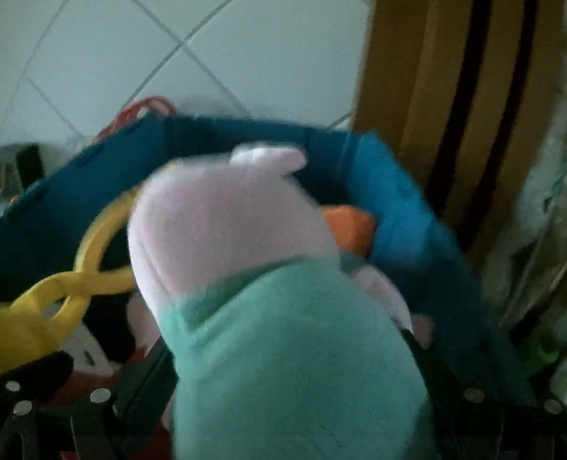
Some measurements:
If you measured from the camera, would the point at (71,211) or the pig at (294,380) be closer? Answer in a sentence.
The pig at (294,380) is in front.
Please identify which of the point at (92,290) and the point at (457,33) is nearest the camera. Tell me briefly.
The point at (92,290), by the look of it.
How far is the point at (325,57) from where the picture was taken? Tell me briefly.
Estimated at 63.8 centimeters.
